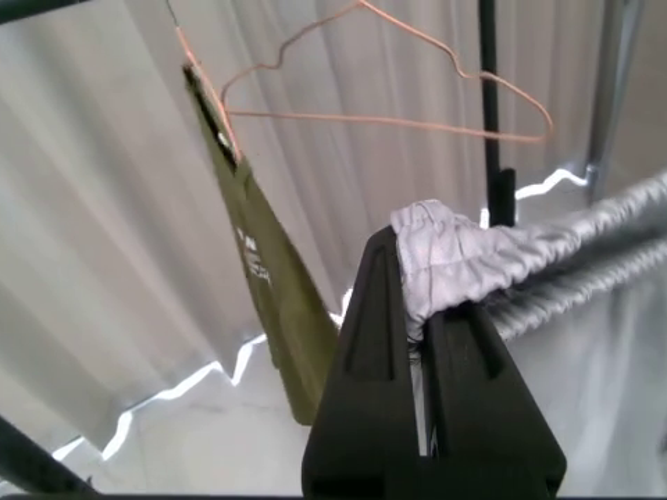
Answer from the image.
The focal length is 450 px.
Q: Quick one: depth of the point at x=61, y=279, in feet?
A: 3.8 ft
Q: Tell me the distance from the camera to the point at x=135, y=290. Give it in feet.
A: 4.2 ft
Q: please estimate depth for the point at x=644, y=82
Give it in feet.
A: 4.3 ft
